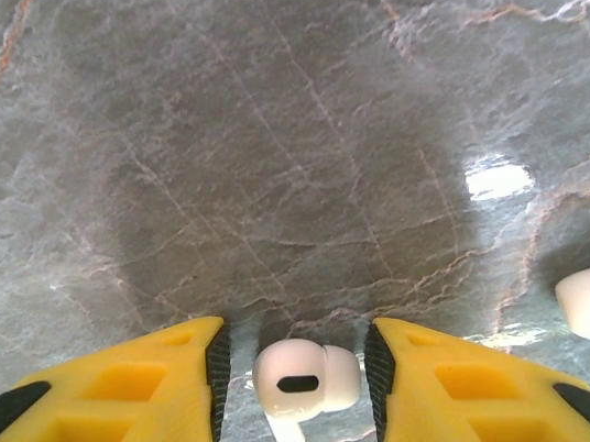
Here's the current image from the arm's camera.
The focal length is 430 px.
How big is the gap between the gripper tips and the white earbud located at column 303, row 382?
12 millimetres
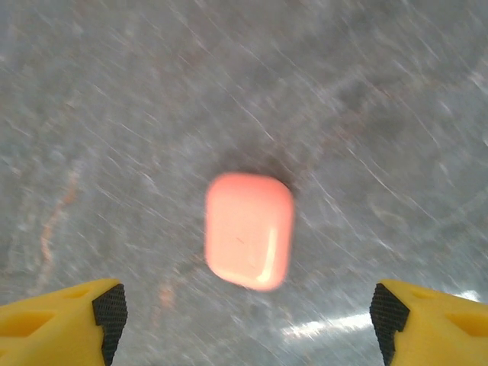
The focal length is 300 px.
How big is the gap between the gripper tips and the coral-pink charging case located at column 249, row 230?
52 millimetres
